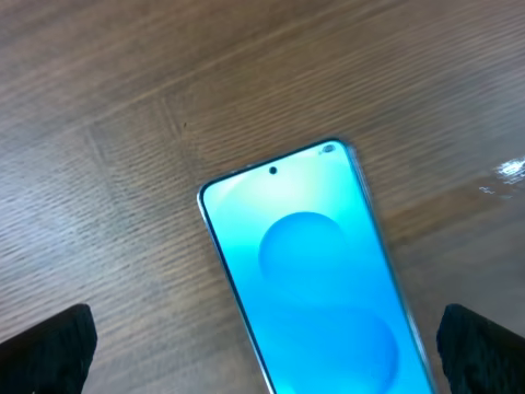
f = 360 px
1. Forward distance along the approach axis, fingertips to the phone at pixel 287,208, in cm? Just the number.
6.6
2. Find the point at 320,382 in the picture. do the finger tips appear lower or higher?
higher
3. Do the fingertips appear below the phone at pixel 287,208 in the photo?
yes
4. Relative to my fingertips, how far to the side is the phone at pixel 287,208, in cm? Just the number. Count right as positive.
0.8
